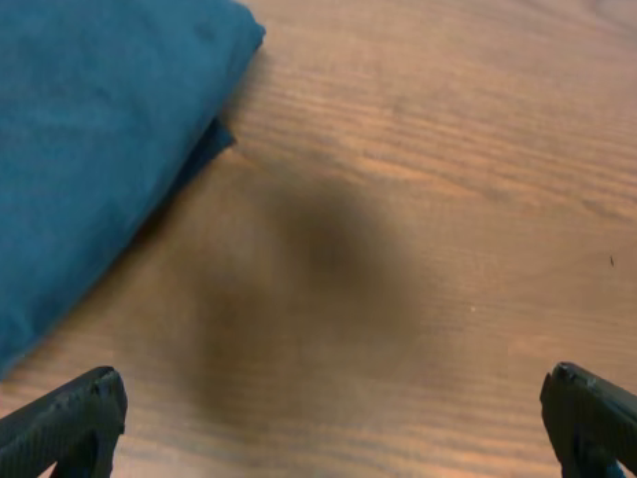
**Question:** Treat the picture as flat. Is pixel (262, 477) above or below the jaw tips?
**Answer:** Below.

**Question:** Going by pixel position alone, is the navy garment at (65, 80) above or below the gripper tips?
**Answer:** Above.

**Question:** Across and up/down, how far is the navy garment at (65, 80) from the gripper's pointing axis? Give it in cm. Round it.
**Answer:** Left: 13 centimeters, up: 4 centimeters.

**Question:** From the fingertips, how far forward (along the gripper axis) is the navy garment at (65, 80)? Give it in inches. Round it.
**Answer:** 6 inches.

